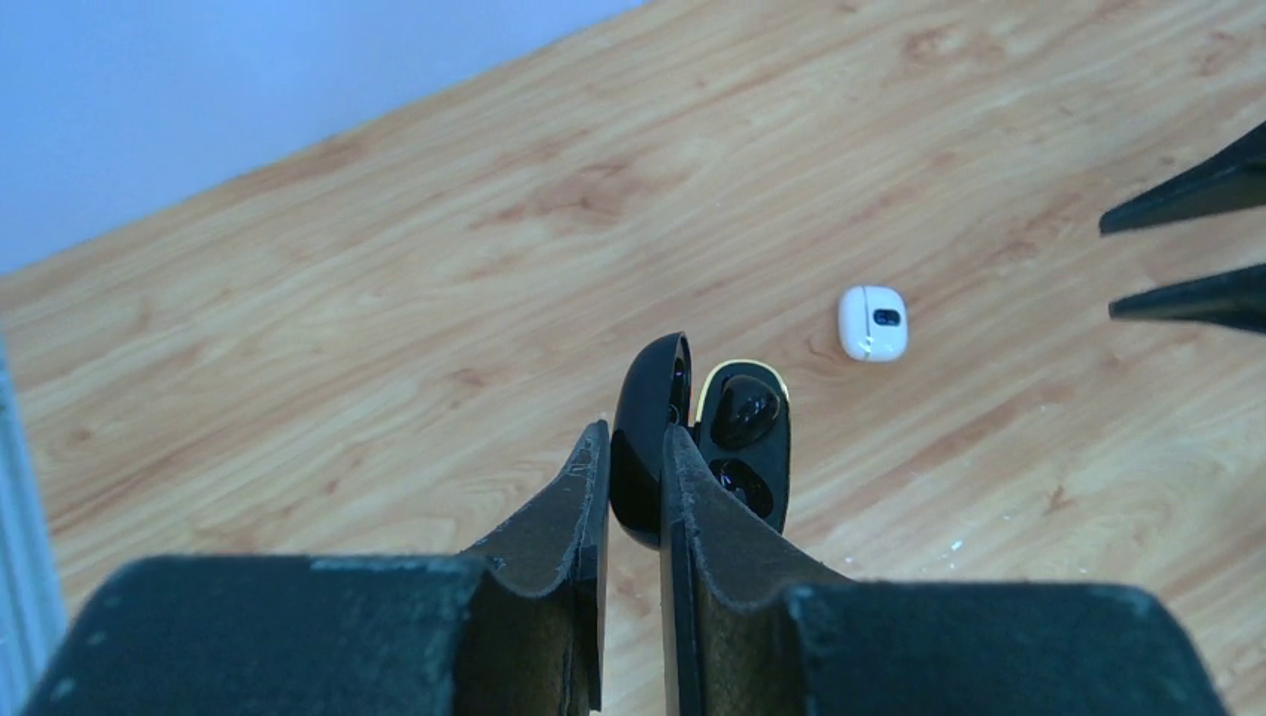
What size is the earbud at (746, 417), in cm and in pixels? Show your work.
True size ≈ 1.8 cm
Edges: (737, 450), (757, 380)
Size in pixels = √((757 - 737)² + (450 - 380)²) = 73 px
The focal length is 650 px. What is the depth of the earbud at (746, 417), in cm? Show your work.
Distance = focal length × true size / size in pixels = 650 × 1.8 / 73 = 16.0 cm
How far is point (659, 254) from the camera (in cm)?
47.9
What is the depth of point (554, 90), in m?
0.526
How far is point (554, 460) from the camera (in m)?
0.433
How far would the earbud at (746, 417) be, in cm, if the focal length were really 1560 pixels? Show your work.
Distance = focal length × true size / size in pixels = 1560 × 1.8 / 73 = 38.5 cm
